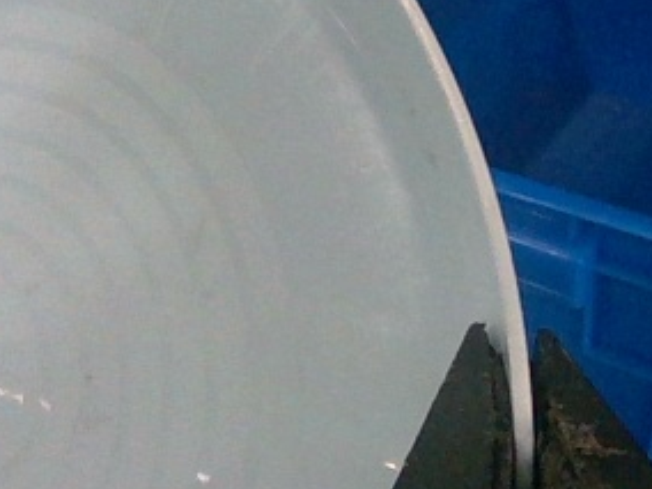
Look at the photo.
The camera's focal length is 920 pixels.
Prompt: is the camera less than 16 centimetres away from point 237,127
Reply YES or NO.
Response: YES.

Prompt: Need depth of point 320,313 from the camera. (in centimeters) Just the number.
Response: 11.6

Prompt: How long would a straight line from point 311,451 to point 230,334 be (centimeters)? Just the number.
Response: 1.9

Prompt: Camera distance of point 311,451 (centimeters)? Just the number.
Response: 11.7

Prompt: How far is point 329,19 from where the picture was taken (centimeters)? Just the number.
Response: 10.8

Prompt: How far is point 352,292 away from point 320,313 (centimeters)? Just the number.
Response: 0.6

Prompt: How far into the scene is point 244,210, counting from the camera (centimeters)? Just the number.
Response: 12.2

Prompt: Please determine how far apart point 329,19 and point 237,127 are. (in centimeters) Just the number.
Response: 2.1

